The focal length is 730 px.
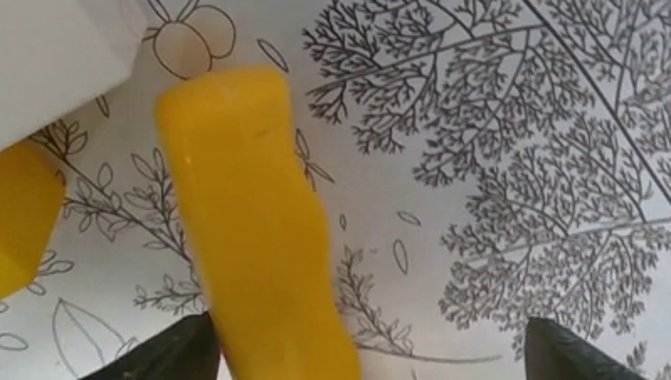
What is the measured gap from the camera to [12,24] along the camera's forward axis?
0.10 m

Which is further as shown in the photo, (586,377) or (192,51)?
(192,51)

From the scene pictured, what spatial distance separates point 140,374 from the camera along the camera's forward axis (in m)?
0.11

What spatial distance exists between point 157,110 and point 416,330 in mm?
82

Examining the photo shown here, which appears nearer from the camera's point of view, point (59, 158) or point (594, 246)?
point (59, 158)

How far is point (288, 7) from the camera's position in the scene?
133mm

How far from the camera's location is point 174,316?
15.9 centimetres

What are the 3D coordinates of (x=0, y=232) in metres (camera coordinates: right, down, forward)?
(-0.051, 0.007, 0.113)

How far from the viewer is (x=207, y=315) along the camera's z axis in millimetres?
143

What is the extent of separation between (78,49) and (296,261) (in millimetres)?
50

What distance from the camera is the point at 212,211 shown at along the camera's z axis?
0.402 ft

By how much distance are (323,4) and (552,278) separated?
3.30 inches

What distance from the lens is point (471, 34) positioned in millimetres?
140

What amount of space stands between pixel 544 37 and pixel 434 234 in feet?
0.15

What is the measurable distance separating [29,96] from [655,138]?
123 millimetres

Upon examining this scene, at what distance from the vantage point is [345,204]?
152mm

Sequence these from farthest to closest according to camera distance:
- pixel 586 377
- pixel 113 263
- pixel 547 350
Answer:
pixel 113 263, pixel 547 350, pixel 586 377

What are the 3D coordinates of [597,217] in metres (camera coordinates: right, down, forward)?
(0.060, 0.006, 0.162)

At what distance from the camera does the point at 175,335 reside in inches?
5.00

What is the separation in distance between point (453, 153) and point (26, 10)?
8.5cm

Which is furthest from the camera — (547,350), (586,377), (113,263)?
(113,263)

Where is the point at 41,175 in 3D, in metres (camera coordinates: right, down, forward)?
(-0.052, -0.002, 0.131)

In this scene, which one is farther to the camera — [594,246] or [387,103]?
[594,246]
